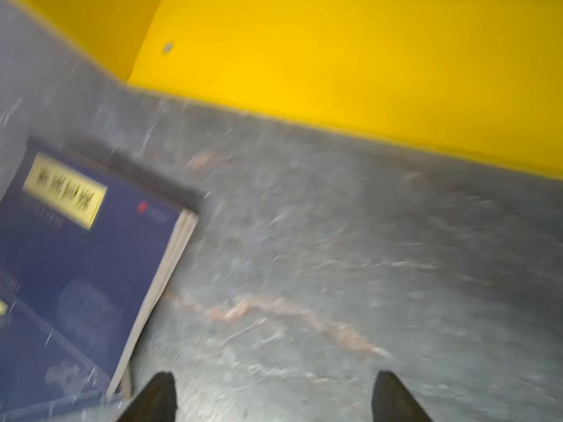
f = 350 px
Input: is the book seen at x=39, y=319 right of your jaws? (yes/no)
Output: no
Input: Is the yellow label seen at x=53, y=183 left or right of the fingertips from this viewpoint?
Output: left
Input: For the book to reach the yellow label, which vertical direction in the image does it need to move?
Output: up
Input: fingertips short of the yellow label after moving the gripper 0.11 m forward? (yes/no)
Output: yes
